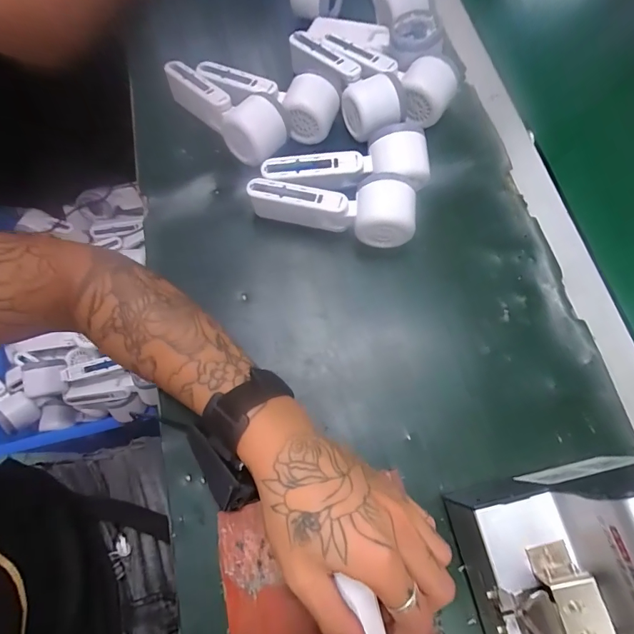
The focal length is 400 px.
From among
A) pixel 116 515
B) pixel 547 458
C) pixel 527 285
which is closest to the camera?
pixel 547 458

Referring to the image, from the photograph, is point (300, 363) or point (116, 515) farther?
point (116, 515)

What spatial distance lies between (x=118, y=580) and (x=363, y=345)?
0.344 m

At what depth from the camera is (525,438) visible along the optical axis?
0.358 meters

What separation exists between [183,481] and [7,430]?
1.652ft

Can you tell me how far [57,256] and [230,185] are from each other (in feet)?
0.603

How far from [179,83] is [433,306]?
36.7cm

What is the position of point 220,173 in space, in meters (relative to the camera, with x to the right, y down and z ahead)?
(-0.103, -0.155, 0.433)

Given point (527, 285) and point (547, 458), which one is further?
point (527, 285)

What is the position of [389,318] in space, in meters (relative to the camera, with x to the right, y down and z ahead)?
(0.070, 0.001, 0.391)

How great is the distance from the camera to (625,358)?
37.7cm

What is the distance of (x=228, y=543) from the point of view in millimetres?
295

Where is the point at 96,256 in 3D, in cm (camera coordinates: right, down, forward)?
(-18.9, -5.2, 34.5)

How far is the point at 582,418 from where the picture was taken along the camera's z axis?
35.7 cm

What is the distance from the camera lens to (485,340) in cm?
38.2

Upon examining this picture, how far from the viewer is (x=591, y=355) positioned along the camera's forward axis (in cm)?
37.2

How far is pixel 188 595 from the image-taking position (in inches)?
12.76

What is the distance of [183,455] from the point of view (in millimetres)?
353

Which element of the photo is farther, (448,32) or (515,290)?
(448,32)

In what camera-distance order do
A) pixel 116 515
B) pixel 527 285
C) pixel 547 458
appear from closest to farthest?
pixel 547 458
pixel 527 285
pixel 116 515

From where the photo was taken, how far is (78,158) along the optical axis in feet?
2.202

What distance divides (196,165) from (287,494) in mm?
366

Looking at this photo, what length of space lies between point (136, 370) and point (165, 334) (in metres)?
0.041
